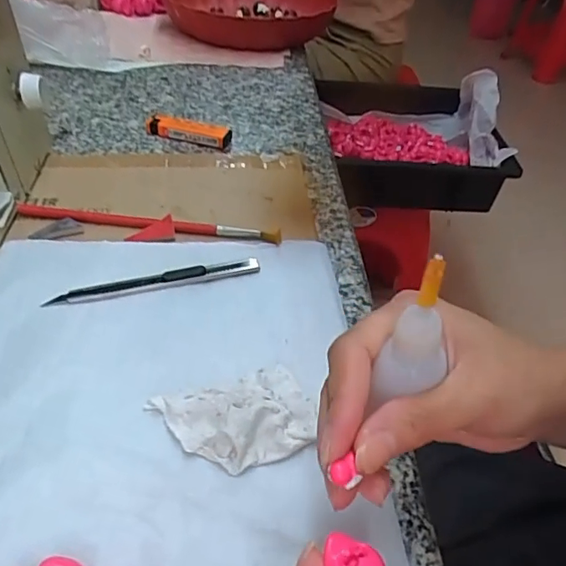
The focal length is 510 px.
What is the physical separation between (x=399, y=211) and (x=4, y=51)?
0.641 meters

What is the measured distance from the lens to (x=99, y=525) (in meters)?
0.225

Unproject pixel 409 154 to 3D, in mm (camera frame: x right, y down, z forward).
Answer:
(218, -220, 881)

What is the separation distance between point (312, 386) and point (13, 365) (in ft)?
0.547

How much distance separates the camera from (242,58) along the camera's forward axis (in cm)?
65.8

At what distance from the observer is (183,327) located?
1.048ft

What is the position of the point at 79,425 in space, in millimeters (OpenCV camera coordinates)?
(-105, 73, 263)

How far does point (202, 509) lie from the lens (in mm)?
233

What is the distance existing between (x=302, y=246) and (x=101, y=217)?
0.495 feet

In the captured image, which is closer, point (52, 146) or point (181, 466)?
point (181, 466)

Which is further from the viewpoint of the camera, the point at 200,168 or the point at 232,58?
the point at 232,58

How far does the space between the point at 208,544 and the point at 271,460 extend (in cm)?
5.1

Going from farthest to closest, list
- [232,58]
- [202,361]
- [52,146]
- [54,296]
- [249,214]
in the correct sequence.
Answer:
[232,58]
[52,146]
[249,214]
[54,296]
[202,361]

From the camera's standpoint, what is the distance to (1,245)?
0.360 metres

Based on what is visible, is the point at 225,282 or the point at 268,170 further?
the point at 268,170

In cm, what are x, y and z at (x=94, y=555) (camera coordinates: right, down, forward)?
(-8.1, 11.8, 21.7)

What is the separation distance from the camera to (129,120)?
1.737 feet

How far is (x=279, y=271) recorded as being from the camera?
0.364 metres

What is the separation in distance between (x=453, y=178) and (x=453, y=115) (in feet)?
0.902

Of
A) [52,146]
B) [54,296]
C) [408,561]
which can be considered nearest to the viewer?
[408,561]

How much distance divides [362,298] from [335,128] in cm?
66.0

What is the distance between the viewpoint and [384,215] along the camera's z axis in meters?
0.894

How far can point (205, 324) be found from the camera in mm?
322
